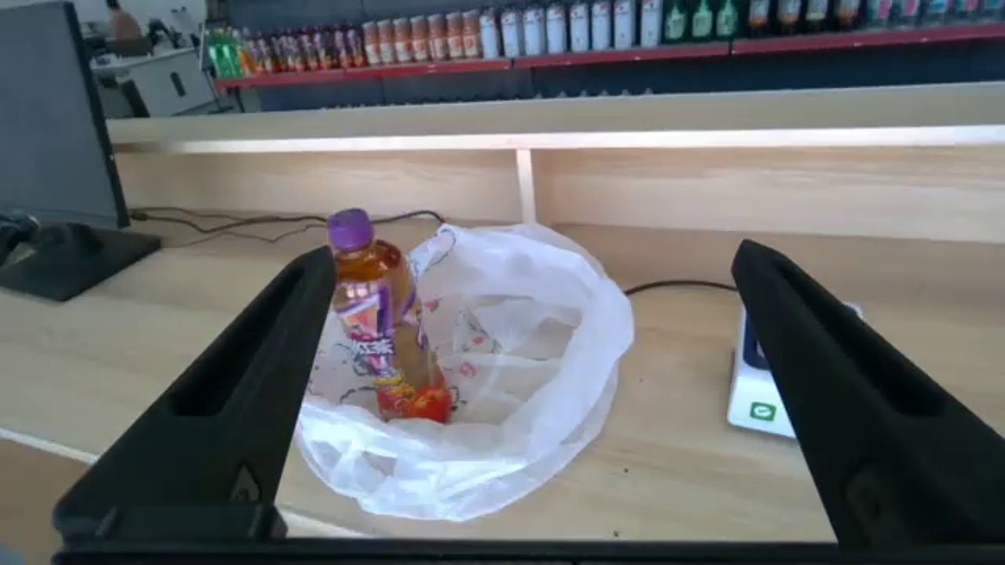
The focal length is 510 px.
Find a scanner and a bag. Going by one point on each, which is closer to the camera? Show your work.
Scanner: pixel (759, 399), depth ≈ 38.4 cm
Bag: pixel (548, 346), depth ≈ 51.9 cm
Compare the depths: 38.4 < 51.9
Closer: scanner
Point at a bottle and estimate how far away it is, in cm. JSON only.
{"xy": [372, 320], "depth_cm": 33.4}
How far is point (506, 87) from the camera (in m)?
2.338
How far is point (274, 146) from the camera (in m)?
0.715
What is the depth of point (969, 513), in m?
0.060
